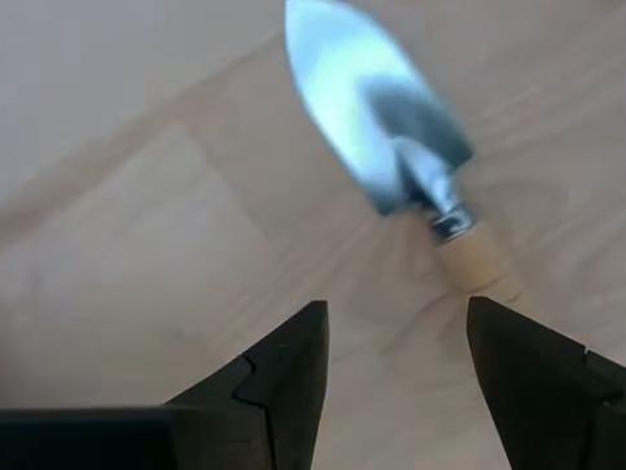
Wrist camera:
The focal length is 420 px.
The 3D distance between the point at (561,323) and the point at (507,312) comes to 6.5 cm.
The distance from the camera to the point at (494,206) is 13.2 cm.
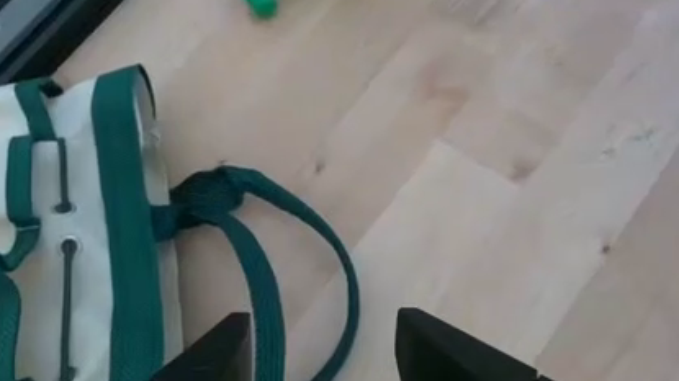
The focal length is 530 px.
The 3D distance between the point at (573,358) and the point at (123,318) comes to 19.0 cm.
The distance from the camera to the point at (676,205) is 26.4 cm.
